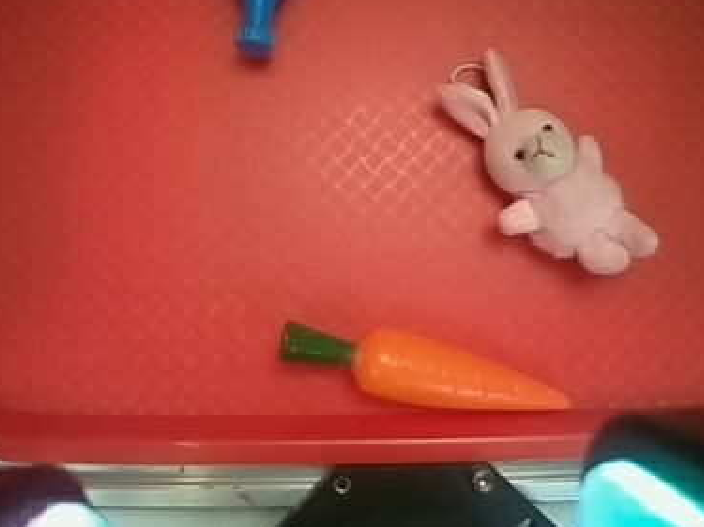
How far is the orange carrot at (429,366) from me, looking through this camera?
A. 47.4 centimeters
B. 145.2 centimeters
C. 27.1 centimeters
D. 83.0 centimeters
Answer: C
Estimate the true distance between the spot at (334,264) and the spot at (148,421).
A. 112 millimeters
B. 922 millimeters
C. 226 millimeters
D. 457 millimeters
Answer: A
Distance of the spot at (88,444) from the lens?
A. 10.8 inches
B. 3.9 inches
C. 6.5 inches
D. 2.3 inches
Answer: A
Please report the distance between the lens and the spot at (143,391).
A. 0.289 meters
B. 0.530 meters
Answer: A
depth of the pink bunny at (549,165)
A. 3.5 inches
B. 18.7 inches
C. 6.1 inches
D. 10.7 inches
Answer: D
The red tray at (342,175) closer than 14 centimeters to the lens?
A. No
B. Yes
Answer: A
